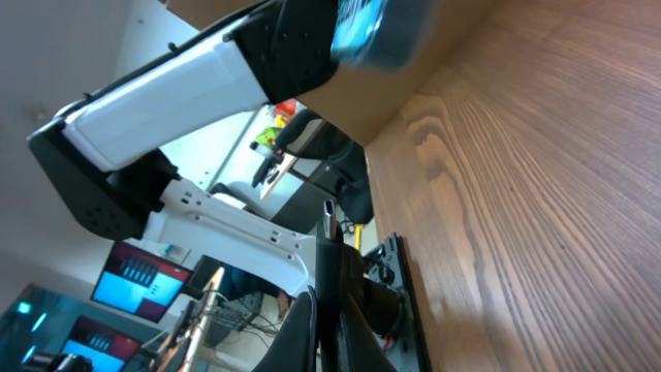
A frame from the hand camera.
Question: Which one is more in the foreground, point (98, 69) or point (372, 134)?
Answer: Point (372, 134).

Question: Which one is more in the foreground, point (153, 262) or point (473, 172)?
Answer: Point (473, 172).

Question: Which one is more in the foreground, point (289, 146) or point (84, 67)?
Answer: Point (289, 146).

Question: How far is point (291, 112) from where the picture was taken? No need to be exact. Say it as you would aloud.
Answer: Two hundred thirty centimetres.

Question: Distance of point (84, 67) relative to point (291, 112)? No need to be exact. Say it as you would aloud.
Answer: One hundred fifty-eight centimetres.

